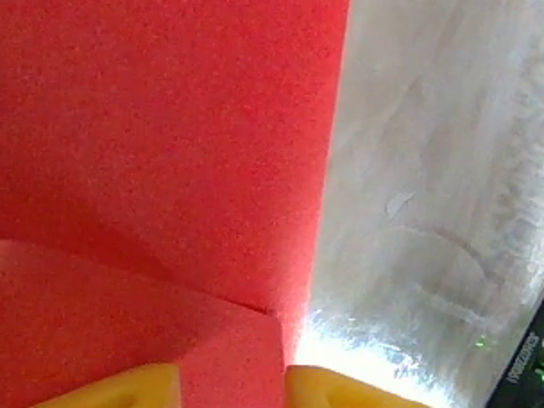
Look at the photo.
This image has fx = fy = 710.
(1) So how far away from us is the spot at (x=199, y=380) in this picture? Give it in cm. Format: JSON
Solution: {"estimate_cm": 10.3}
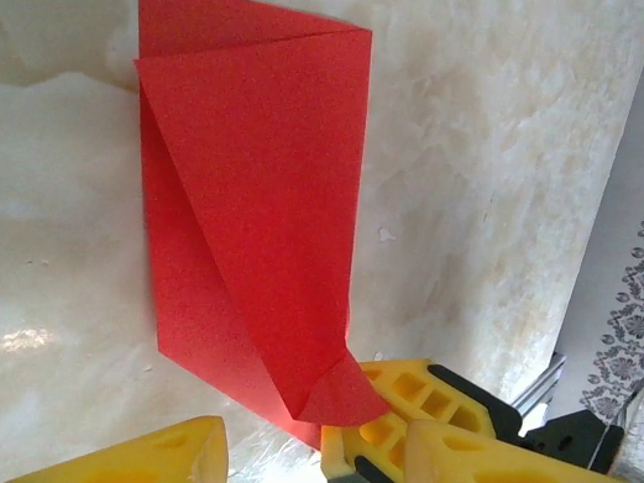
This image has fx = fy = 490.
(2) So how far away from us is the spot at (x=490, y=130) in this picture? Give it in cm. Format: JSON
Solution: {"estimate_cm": 28.5}
